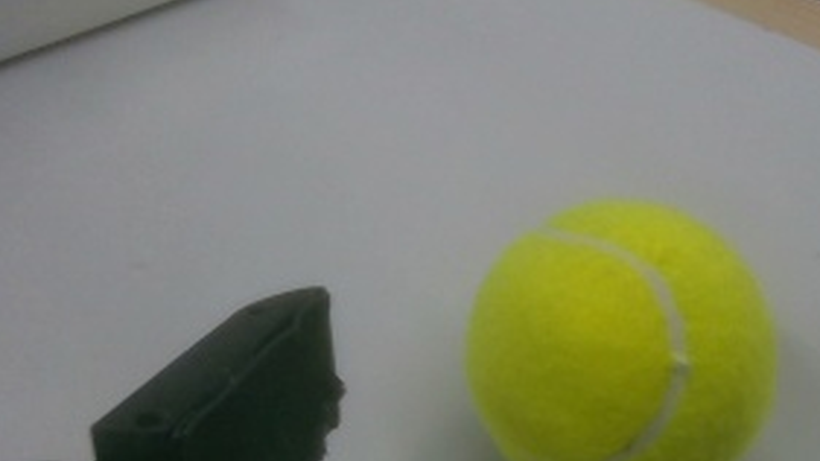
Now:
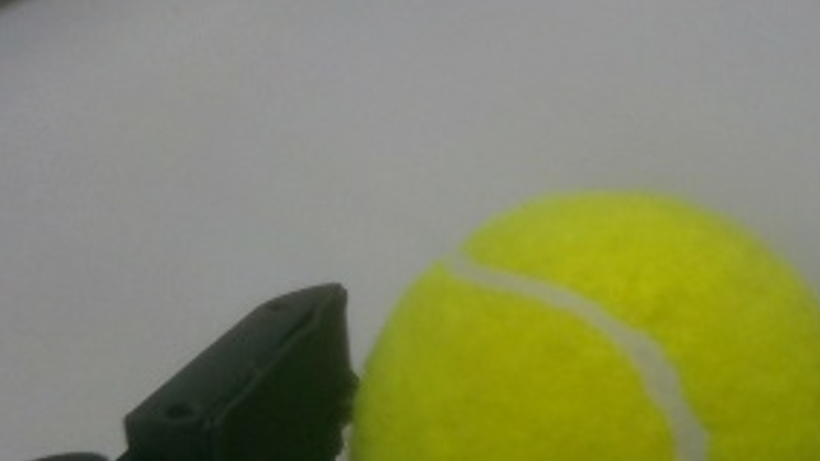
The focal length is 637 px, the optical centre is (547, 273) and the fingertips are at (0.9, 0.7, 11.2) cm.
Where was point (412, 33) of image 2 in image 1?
[470, 75]
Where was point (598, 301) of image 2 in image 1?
[631, 251]
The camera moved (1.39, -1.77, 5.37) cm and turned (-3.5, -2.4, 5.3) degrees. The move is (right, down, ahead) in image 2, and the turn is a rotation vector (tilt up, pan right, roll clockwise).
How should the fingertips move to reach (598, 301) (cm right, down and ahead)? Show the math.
Same point in image 1: (631, 251)
Lens distortion: small
With the camera's turn undone = (631, 251) rotated by (3.5, 2.4, -5.3) degrees = (654, 203)
Disparity in y = 203 - 301 = -98 px
Pixels from centre = 203 - 273 = -70 px
Depth = (focal length * move down - pixels from centre * move ahead) / disparity = (637 * (-1.77) - (-70) * 5.37) / (-98) = (-1127.49 - (-375.9)) / (-98) = -751.59 / (-98) = 7.7 cm
Right of the camera = (x - centre x) * depth / focal length = (598 - 547) * 7.7 / 637 = 0.6 cm
Down from the camera = (y - centre y) * depth / focal length = (301 - 273) * 7.7 / 637 = 0.3 cm
From the fingertips = (right, down, depth) - fingertips = (0.6, 0.3, 7.7) - (0.9, 0.7, 11.2) = (-0.3, -0.4, -3.5) cm
Would closing now pinch that exact spot? maybe
